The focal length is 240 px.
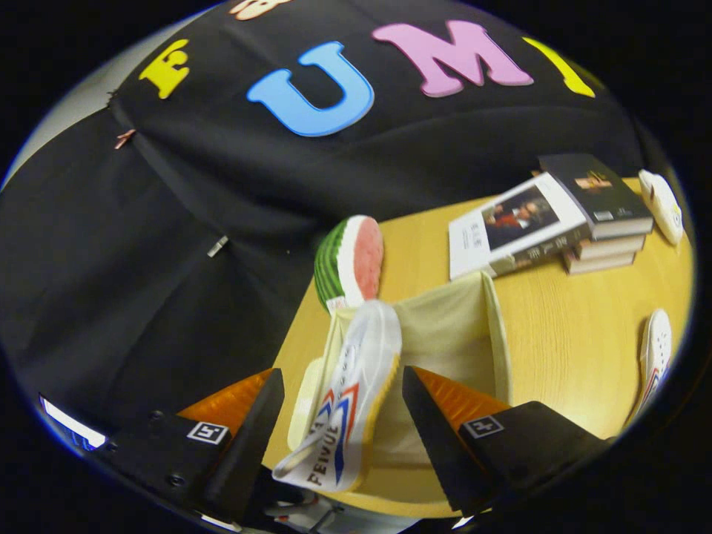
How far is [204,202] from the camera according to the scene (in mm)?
808

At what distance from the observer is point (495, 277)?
1.342 ft

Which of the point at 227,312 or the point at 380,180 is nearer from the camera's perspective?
the point at 380,180

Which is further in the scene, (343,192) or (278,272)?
(278,272)

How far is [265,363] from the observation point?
3.044 ft

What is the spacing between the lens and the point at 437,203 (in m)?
0.723

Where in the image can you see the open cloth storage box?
[456,334]

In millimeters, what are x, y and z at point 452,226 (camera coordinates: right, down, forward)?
(223, -109, 529)

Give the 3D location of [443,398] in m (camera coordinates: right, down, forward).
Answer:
(0.044, 0.074, 0.098)

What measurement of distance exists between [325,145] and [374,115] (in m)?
0.184

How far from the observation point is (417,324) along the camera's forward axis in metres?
0.291

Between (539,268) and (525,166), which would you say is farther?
(525,166)

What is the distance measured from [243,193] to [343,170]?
0.389 metres

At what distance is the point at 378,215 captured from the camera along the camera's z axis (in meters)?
0.790

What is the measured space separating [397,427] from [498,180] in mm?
761

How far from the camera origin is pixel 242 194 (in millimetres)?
802

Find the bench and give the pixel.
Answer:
(567, 342)

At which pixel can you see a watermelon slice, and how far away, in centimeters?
(349,262), 49.9 centimeters

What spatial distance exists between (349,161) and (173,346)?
3.105 feet

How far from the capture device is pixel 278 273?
101.5 centimetres
